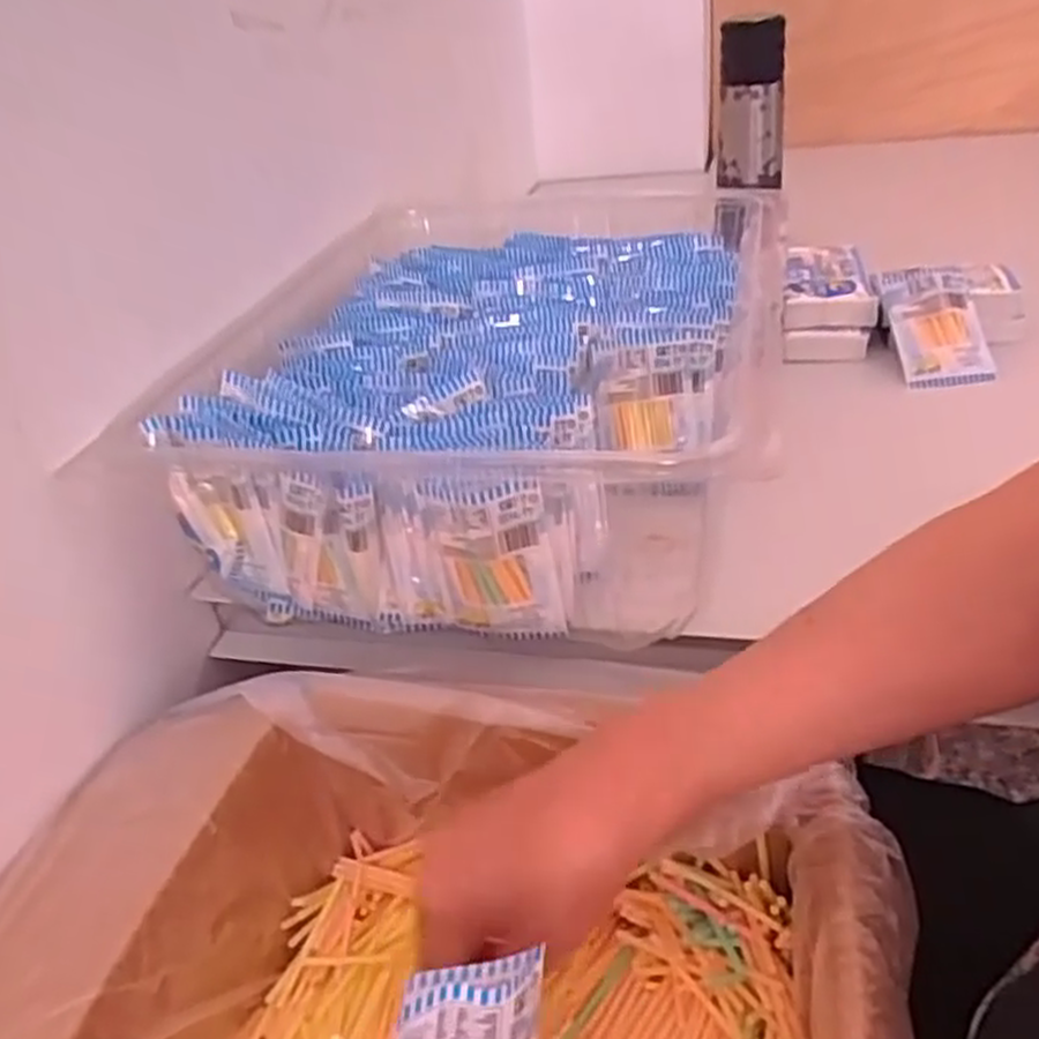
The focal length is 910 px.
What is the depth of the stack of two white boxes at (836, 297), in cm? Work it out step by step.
Edge pixels: (830, 246), (830, 361)
True span ~ 9.9 cm
Span in the image = 361 - 246 = 115 px
Distance = focal length * true span / span in the image = 910 * 9.9 / 115 = 78.3 cm
